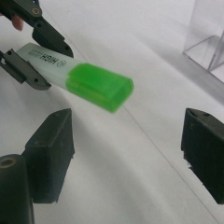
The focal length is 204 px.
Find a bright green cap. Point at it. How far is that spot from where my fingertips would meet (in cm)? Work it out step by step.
Where the fingertips would meet: at (126, 123), depth ~ 11.2 cm
Bright green cap: at (99, 87), depth ~ 12.5 cm
Ahead = object depth - fingertip depth = 12.5 - 11.2 = 1.3 cm
Right of the fingertips ~ -1.5 cm
Down from the fingertips ~ -2.2 cm
Total distance = sqrt(ahead**2 + right**2 + down**2) = sqrt(1.3**2 + (-1.5)**2 + (-2.2)**2) = 3.0 cm
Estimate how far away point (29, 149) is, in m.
0.067
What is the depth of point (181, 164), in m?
0.175
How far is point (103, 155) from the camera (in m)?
0.187
